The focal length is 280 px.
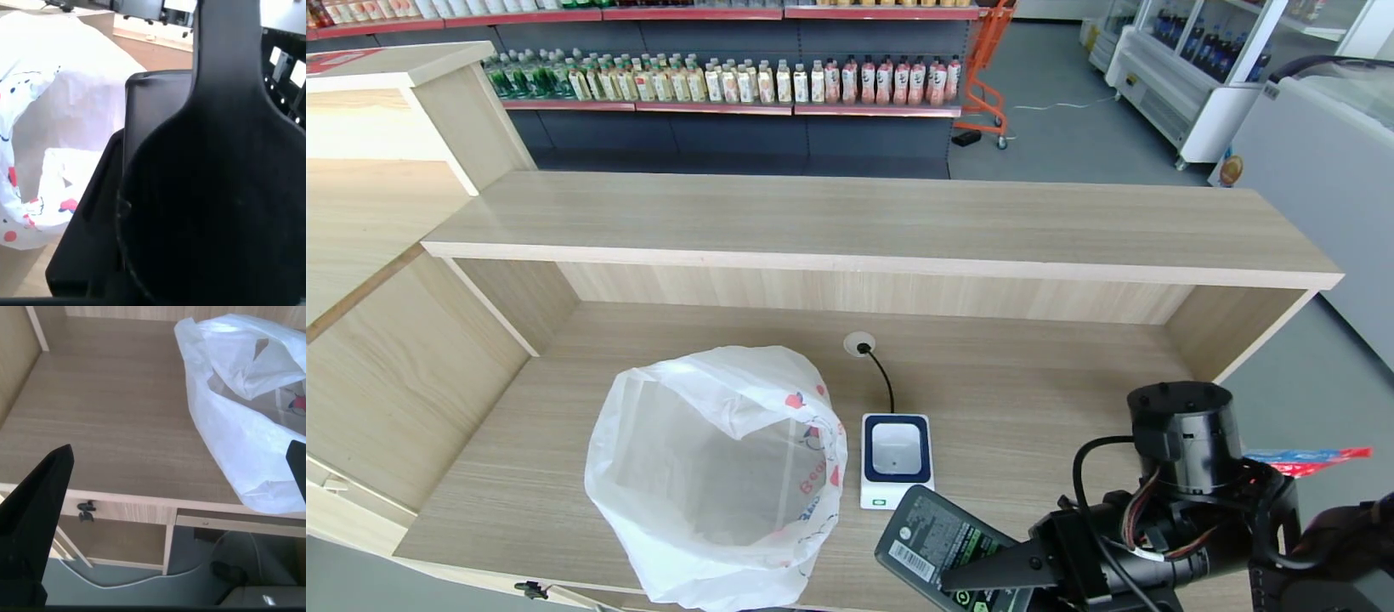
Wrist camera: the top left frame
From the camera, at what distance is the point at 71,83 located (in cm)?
43.7

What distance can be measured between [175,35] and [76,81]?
0.433 metres

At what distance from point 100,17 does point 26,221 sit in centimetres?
51.9

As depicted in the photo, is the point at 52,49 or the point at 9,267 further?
the point at 9,267

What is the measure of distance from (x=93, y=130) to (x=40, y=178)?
5.52 inches

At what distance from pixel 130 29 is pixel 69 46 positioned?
19.61 inches

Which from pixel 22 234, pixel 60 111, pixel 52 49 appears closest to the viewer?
pixel 52 49

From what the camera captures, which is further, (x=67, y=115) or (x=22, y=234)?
(x=67, y=115)

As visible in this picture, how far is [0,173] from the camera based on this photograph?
0.269m

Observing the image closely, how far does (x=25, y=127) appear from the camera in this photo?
0.427m

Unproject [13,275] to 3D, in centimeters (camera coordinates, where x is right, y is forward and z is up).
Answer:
(-27.0, 53.4, -23.9)

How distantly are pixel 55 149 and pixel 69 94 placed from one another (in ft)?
0.307

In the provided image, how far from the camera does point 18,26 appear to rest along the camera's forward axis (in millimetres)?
290

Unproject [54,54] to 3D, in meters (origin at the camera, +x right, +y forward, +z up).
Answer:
(-0.108, 0.305, 0.108)

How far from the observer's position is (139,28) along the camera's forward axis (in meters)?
0.762

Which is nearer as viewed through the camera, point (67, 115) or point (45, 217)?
point (45, 217)

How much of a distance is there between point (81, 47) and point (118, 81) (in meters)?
0.110

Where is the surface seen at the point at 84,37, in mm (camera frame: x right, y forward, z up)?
(-82, 330, 138)

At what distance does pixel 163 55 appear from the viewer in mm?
780

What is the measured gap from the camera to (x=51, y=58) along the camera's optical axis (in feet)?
0.978

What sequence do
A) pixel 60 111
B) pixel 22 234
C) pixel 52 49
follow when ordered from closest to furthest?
1. pixel 52 49
2. pixel 22 234
3. pixel 60 111

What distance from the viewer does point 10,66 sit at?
0.928ft

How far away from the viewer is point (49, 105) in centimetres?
46.2
